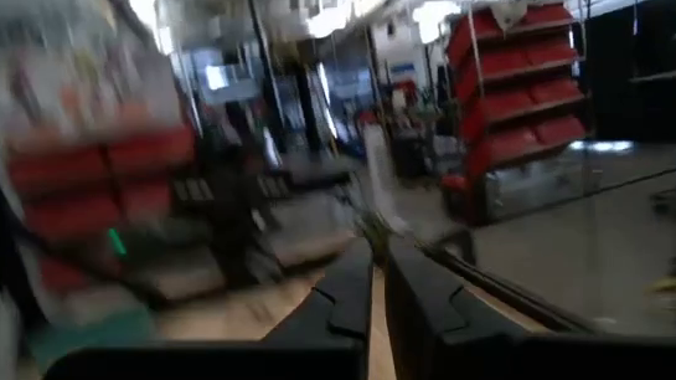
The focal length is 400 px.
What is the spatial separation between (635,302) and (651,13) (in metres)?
2.39

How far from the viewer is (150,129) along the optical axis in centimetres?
240.6

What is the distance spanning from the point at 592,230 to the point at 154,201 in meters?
2.93

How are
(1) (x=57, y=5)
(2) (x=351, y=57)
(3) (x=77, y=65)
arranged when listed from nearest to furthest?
(3) (x=77, y=65), (1) (x=57, y=5), (2) (x=351, y=57)

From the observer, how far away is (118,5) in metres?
3.05

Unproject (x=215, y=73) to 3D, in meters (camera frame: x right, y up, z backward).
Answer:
(-0.982, 0.927, -3.186)

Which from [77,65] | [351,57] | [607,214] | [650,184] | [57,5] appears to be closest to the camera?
[77,65]

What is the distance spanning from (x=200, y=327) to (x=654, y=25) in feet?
12.60

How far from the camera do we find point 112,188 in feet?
7.80

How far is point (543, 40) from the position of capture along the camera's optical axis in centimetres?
348.5

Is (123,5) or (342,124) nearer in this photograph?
(123,5)

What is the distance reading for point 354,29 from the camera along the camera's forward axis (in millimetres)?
4230

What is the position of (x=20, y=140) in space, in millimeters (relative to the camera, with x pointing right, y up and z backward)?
(-1752, 270, -2160)

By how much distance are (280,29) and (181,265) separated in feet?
11.42

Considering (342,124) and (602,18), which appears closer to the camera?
(602,18)

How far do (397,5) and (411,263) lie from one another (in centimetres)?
459.6

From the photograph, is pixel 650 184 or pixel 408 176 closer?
pixel 650 184

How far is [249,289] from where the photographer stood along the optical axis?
0.78 meters

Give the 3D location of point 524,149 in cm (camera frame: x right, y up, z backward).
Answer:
(159.0, 34.6, -347.9)

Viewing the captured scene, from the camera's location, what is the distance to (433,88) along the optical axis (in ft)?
14.11

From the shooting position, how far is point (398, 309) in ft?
0.27

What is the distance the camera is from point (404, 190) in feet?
14.97
